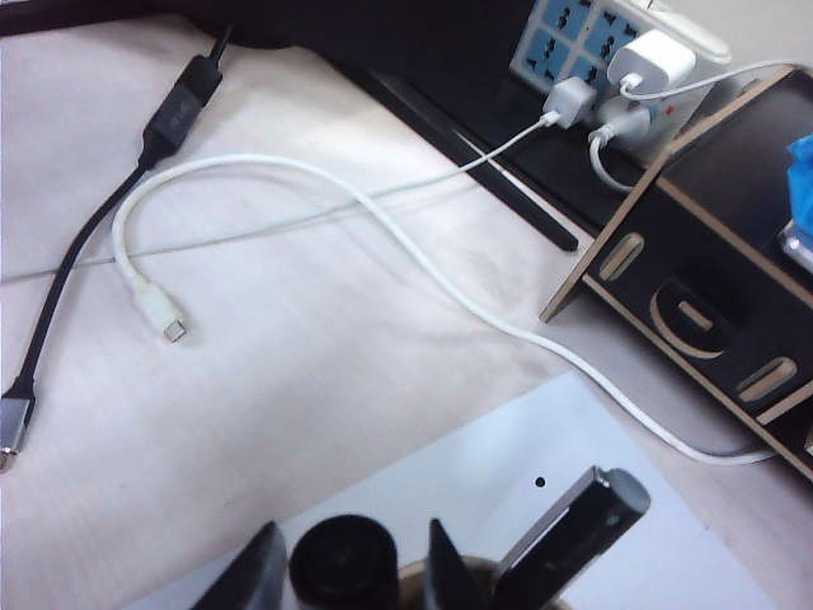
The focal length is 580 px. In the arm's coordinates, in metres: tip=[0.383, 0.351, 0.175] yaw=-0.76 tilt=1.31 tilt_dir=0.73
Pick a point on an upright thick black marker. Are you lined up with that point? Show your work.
Upright thick black marker: at (343, 559)
Spot straight below the gripper: (352, 541)
Error right in the picture ≈ -0.001 m
Error up in the picture ≈ -0.003 m
Picture right, in the arm's axes = (cos(yaw), sin(yaw)) = (cos(-0.76), sin(-0.76)) = (0.725, -0.689)
Picture up, in the arm's axes = (-sin(yaw), cos(yaw)) = (0.689, 0.725)
Move = error right × picture right + error up × picture up = -0.001 × (0.725, -0.689) + (-0.003) × (0.689, 0.725) = (-0.003, -0.001) m
Goal = tip + move = (0.383, 0.351) + (-0.003, -0.001) = (0.380, 0.350) m
Length of the move = √((-0.003)² + (-0.001)²) = 0.003 m
Lined up (within 0.02 m)? 0.003 < 0.02, so yes
